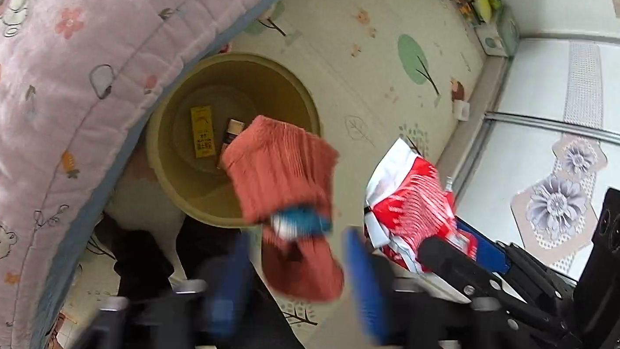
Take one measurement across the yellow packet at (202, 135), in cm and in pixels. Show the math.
Actual size ≈ 12.2 cm
Opposite edges: (200, 106), (205, 158)
Size in pixels = sqrt((205 - 200)^2 + (158 - 106)^2) = 52 px
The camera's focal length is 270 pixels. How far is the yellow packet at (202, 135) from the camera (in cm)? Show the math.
Depth = focal length * actual size / size in pixels = 270 * 12.2 / 52 = 63.3 cm
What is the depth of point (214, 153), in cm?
62.4
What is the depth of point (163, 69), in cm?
15.8
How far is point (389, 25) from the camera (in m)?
0.794
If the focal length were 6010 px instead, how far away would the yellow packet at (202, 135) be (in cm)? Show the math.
Depth = focal length * actual size / size in pixels = 6010 * 12.2 / 52 = 1410.0 cm
